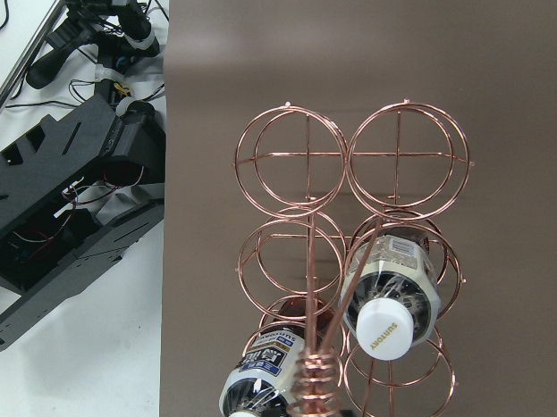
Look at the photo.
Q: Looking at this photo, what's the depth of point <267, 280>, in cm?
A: ~50.6 cm
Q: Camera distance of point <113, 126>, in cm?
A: ~51.1 cm
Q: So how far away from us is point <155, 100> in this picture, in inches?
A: ~24.7 in
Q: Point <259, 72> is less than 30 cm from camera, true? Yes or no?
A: No
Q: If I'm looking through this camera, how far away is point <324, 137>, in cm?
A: ~48.6 cm
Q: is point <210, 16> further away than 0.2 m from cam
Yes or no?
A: Yes
